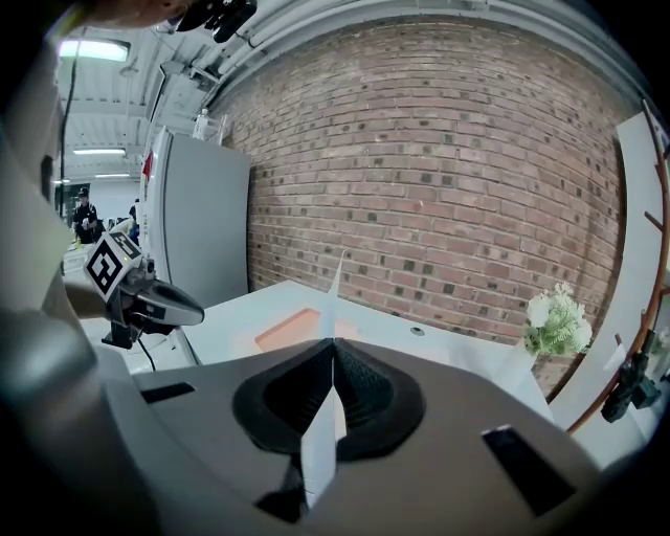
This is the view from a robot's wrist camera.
**Say the depth of the surface at (380, 143).
a) 110.3 centimeters
b) 29.5 centimeters
c) 15.3 centimeters
d) 57.0 centimeters**
d

**Next: the surface at (289, 276) or the surface at (370, 225), which is closer to the camera?
a) the surface at (289, 276)
b) the surface at (370, 225)**
b

**depth check: the surface at (248, 144) vs the surface at (306, 146), which is farther
a) the surface at (248, 144)
b) the surface at (306, 146)**
a

